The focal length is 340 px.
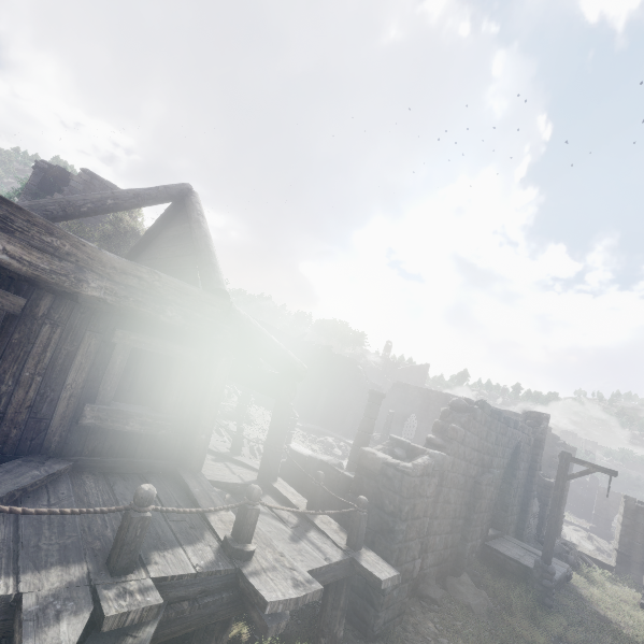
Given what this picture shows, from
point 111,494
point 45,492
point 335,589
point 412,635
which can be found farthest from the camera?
point 412,635

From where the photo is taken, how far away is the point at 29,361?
4.46m

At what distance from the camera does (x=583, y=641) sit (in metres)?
9.02

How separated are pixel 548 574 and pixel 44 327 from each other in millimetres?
14814

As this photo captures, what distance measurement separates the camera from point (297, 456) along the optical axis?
943 cm

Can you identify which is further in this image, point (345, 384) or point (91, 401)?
point (345, 384)

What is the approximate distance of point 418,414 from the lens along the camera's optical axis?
3786 cm

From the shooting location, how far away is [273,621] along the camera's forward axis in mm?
3741

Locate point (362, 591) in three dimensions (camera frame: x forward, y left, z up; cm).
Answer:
(697, -82, -542)

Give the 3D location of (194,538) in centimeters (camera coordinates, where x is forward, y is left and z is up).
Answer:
(430, 158, -268)

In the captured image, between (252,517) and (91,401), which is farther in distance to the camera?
(91,401)

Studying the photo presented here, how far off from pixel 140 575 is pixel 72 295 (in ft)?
11.5

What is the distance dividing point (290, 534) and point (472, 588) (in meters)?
7.35

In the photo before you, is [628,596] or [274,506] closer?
[274,506]

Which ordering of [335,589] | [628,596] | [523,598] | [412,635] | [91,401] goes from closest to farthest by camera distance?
[91,401] < [335,589] < [412,635] < [523,598] < [628,596]

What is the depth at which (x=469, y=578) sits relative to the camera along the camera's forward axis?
10002 mm

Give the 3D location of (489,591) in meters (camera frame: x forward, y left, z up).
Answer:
(10.48, -5.07, -8.15)

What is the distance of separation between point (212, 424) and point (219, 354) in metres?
1.24

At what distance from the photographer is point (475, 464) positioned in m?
11.1

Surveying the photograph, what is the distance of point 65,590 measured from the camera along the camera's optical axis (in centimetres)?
285

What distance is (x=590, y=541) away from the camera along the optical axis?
43.9m

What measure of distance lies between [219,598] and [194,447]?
253cm

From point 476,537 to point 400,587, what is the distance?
564 centimetres
